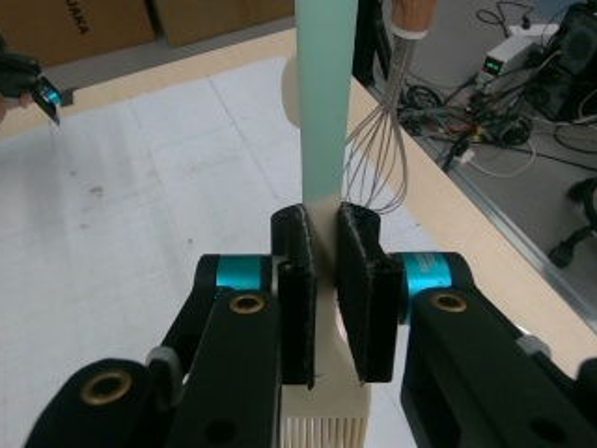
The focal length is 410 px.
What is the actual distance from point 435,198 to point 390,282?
447mm

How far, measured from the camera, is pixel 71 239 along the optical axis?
1.524 ft

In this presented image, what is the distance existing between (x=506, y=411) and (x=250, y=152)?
1.685 feet

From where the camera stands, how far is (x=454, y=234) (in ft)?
1.524

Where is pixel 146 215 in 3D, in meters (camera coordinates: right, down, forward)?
(-0.185, -0.010, 0.483)

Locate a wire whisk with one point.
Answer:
[383, 148]

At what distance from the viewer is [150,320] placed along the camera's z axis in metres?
0.404

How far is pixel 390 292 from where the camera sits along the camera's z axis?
79 millimetres

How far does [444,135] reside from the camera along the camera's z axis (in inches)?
57.25

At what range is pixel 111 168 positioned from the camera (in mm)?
531

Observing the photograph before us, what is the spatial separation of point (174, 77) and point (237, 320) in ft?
2.269

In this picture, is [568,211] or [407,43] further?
[568,211]

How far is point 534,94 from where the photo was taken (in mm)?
1516

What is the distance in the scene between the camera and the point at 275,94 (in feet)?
2.015

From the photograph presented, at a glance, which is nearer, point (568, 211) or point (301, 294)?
point (301, 294)

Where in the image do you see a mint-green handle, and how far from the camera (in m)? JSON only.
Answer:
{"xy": [325, 92], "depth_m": 0.085}

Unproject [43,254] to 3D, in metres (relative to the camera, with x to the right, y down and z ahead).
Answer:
(-0.294, 0.035, 0.453)

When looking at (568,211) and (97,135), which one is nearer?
(97,135)

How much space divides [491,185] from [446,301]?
1401 millimetres
